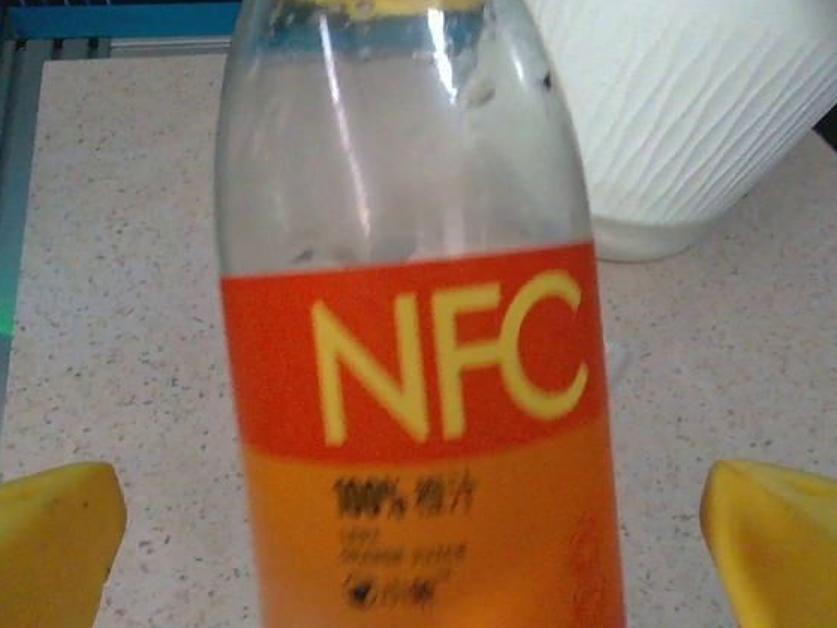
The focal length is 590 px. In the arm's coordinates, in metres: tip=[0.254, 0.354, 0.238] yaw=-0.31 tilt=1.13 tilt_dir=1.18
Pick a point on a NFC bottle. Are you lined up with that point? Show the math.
NFC bottle: at (408, 405)
Spot straight below the gripper: (410, 492)
Offset right in the image ≈ -0.005 m
Offset up in the image ≈ 0.000 m
Image right, in the arm's axes = (cos(yaw), sin(yaw)) = (cos(-0.31), sin(-0.31)) = (0.952, -0.305)
Image up, in the arm's axes = (-sin(yaw), cos(yaw)) = (0.305, 0.952)
Move = offset right × image right + offset up × image up = -0.005 × (0.952, -0.305) + 0.000 × (0.305, 0.952) = (-0.005, 0.002) m
Goal = tip + move = (0.254, 0.354) + (-0.005, 0.002) = (0.249, 0.356) m
Distance to move = √((-0.005)² + 0.002²) = 0.005 m
Lined up (within 0.02 m)? 0.005 < 0.02, so yes
